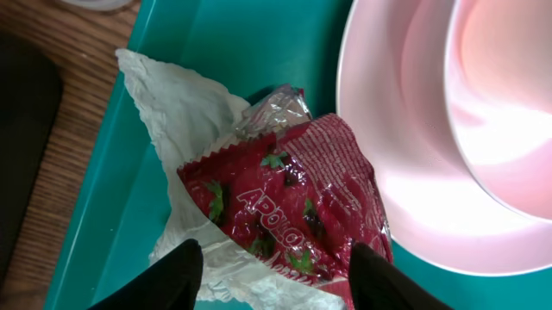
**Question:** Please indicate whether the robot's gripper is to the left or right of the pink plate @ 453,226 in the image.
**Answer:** left

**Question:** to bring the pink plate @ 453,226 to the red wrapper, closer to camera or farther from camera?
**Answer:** closer

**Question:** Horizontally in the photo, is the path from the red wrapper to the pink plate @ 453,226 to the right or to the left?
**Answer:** right

